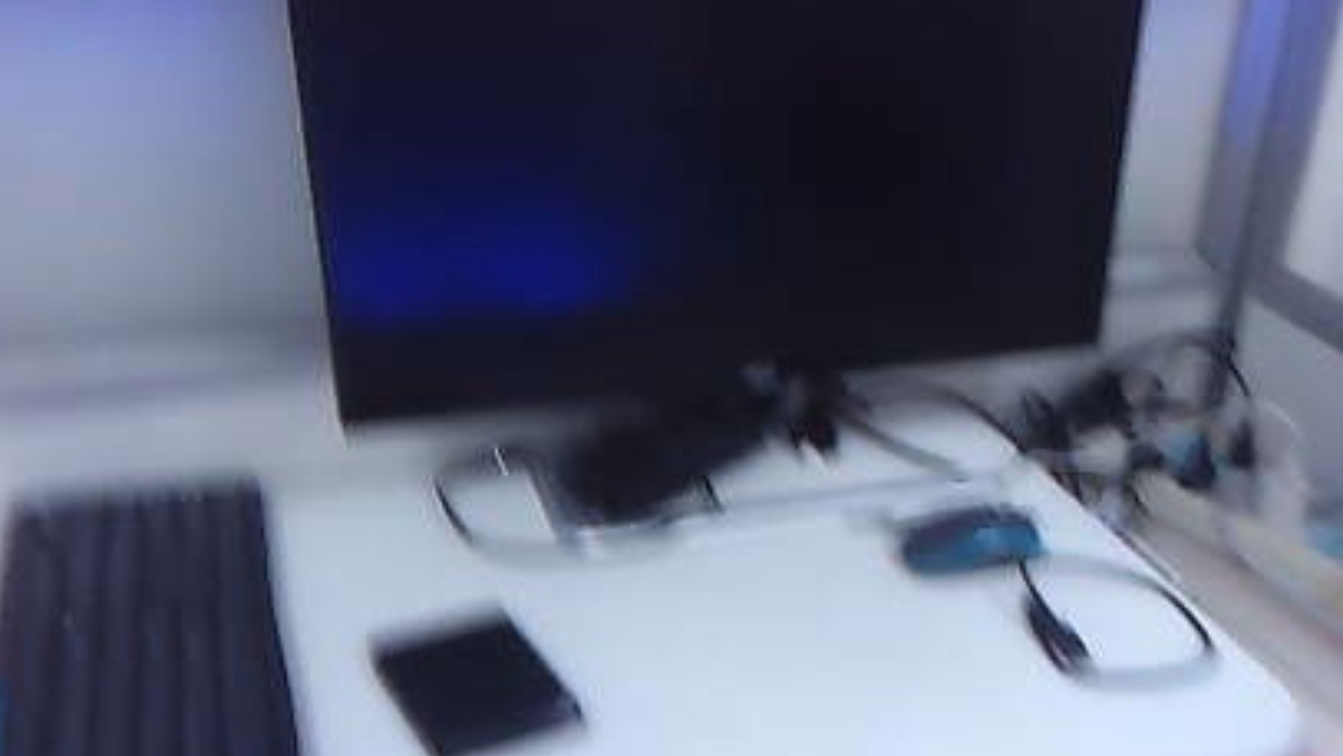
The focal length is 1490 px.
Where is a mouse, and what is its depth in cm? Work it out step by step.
Pixel: (975, 539)
Edges: (899, 553), (1035, 526)
Size in pixels = sqrt((1035 - 899)**2 + (553 - 526)**2) = 139 px
Real size ~ 9.2 cm
Distance = focal length * real size / size in pixels = 1490 * 9.2 / 139 = 98.6 cm
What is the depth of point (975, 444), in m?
1.162
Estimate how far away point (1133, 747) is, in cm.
84.6
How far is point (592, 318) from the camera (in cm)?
96.0
